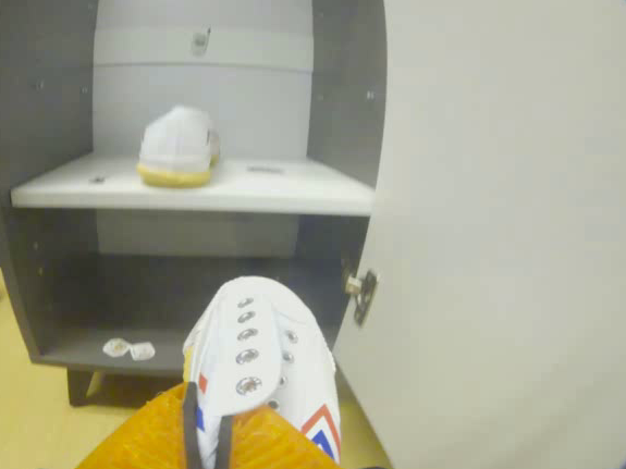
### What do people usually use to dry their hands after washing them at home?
A towel

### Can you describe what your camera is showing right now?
An orange gripper is holding a white shoe in front of an open cabinet that has another shoe on its shelf.

### How much deeper does the hinge near x=360, y=293 sit in the image than the spot at pixel x=508, y=221? Measure in centimetres.
15.8cm

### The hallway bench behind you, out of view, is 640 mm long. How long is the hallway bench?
640 mm

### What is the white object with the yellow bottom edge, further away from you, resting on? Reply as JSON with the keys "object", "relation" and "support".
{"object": "white shoe with a yellow sole", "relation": "on", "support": "white cabinet shelf"}

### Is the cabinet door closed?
No, the cabinet door is open.

